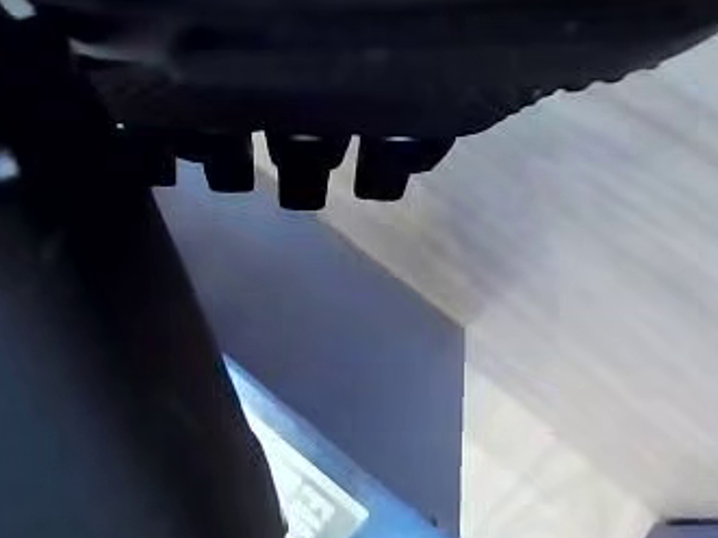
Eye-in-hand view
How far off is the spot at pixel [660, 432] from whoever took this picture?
339 mm
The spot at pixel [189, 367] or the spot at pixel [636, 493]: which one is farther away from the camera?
the spot at pixel [636, 493]
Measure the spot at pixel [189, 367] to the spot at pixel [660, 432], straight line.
330 mm
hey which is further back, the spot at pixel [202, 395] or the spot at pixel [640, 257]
the spot at pixel [640, 257]
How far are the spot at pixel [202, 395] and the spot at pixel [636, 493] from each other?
394 mm
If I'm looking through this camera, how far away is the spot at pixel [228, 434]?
66 mm
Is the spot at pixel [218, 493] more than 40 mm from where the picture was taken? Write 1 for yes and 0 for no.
1
